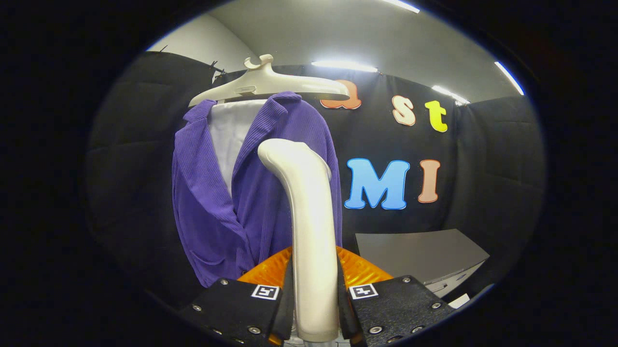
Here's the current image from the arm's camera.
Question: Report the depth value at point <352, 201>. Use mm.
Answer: Somewhere near 827 mm.

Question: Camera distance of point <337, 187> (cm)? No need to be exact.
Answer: I'd say 27 cm.

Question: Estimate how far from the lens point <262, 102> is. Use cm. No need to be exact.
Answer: The camera is 23 cm from point <262, 102>.

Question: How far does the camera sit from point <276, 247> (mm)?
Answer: I'd say 238 mm.

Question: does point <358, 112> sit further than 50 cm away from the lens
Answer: Yes.

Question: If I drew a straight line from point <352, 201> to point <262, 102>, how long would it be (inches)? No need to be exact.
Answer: I get 28 in.

